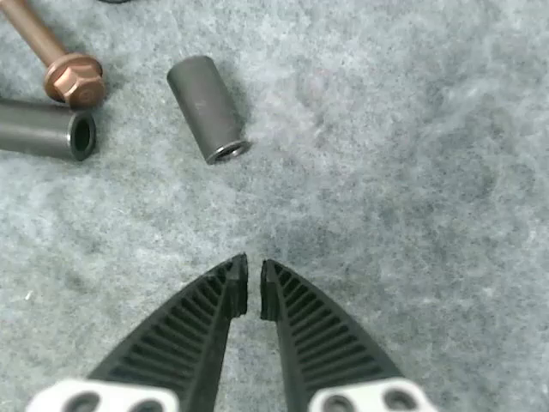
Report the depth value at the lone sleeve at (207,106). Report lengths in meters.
0.125 meters
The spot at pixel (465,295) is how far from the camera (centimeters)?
13.7 centimeters
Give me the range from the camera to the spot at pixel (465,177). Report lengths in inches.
5.6 inches
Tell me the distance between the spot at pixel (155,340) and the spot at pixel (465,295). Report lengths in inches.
4.1 inches
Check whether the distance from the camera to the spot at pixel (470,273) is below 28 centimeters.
Yes
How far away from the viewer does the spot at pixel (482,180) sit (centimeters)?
14.2 centimeters
